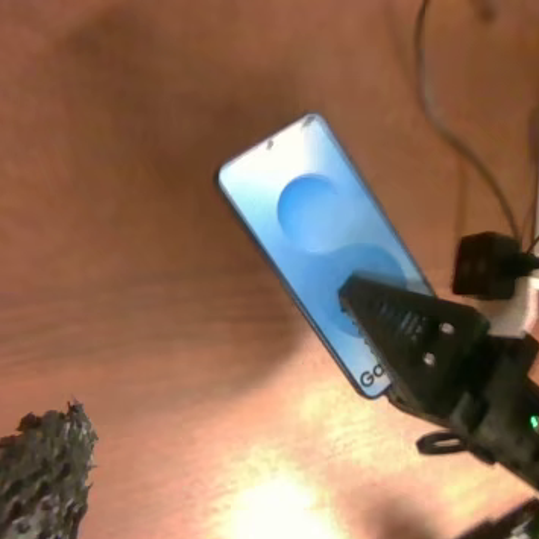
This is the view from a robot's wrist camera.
Projected onto the approach axis, the distance from the fingertips to the phone @ (x=295, y=190) comes to 19.8 centimeters.
Relative to the gripper, the phone @ (x=295, y=190) is on the left.
